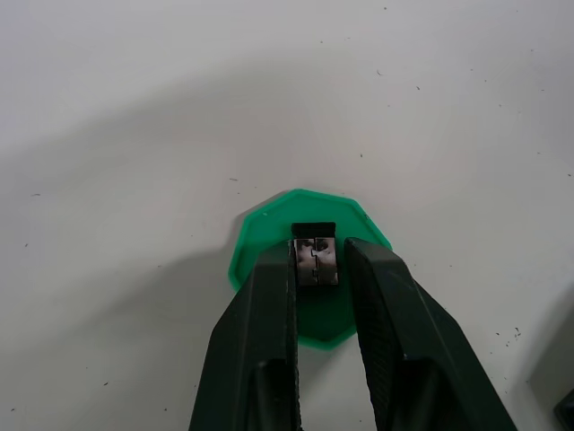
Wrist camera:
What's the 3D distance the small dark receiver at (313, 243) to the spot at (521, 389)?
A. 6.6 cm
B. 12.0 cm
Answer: A
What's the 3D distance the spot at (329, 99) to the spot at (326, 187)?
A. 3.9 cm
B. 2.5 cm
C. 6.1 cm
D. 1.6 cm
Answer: A
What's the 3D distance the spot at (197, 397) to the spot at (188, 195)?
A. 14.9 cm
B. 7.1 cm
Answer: B
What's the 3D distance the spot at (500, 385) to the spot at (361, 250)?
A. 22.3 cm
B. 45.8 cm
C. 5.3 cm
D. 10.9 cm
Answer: C
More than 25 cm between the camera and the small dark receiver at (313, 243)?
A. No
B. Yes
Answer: A
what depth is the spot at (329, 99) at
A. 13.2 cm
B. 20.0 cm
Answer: A
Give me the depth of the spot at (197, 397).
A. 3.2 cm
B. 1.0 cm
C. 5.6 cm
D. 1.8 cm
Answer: C
